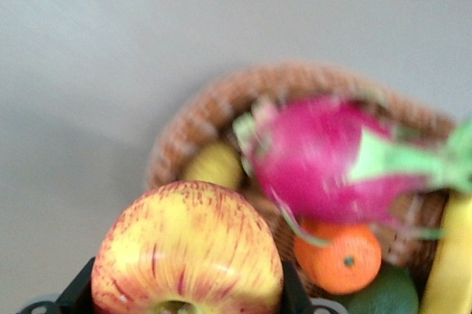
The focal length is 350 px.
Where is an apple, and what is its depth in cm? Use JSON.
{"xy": [187, 276], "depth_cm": 10.9}
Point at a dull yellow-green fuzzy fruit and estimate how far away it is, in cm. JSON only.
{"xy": [216, 165], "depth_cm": 28.6}
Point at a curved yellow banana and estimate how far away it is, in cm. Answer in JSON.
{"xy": [456, 275], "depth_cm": 29.6}
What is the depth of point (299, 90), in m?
0.29
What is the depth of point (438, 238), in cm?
33.3
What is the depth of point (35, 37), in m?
0.35
